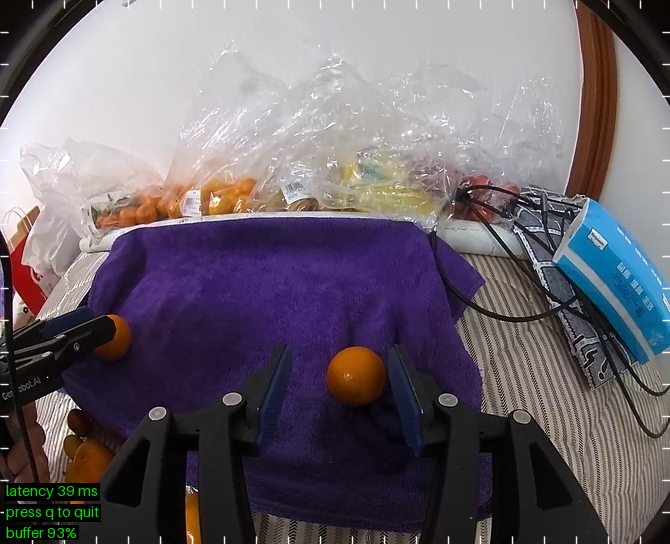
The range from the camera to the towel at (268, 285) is 0.21 m.
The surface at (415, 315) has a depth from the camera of 0.16 m.
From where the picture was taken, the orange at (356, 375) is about 0.12 m away.
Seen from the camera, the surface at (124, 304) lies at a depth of 0.20 m.
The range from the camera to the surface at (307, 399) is 0.14 m.
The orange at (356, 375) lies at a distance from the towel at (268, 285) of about 0.12 m.
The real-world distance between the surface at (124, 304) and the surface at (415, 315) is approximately 0.28 m.
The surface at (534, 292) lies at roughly 0.20 m from the camera.
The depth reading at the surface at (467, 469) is 0.05 m.
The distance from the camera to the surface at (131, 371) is 0.15 m.
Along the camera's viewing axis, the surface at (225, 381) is 0.15 m out.
